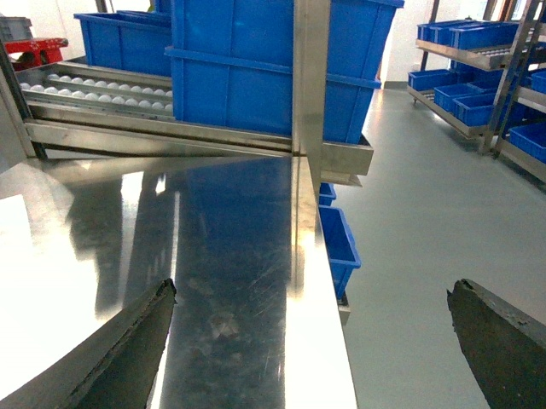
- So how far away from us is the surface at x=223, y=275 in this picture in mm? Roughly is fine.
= 416
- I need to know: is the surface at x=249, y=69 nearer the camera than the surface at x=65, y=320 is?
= Nope.
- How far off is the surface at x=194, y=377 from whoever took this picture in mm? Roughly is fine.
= 300
